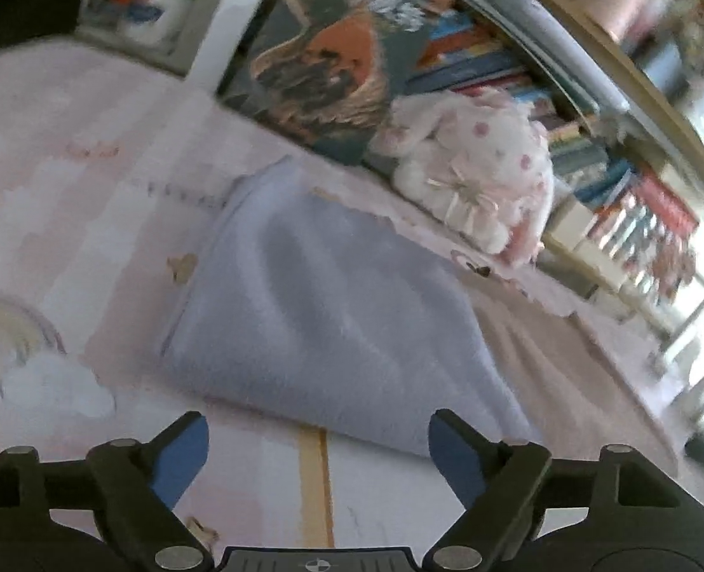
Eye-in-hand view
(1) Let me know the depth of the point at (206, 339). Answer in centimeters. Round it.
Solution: About 18 cm
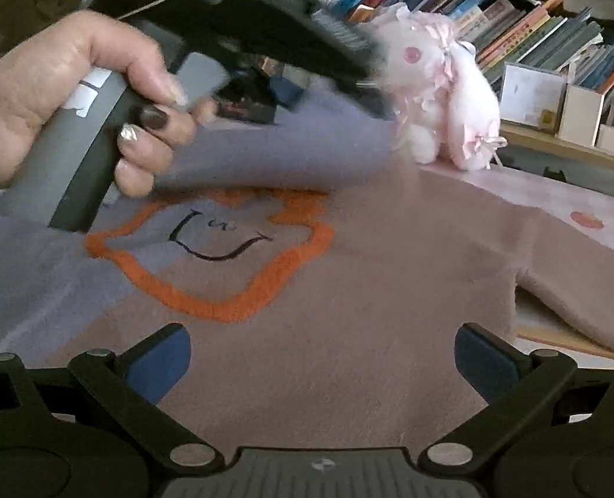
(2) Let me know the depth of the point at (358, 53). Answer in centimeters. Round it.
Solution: About 18 cm
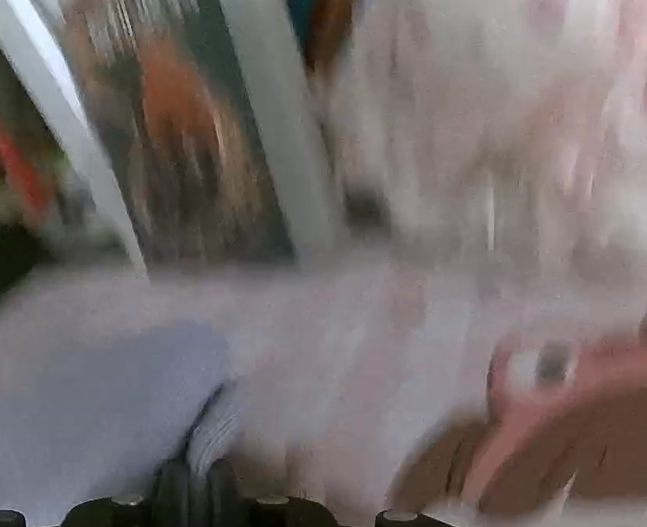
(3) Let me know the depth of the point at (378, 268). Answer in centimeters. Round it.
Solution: About 32 cm
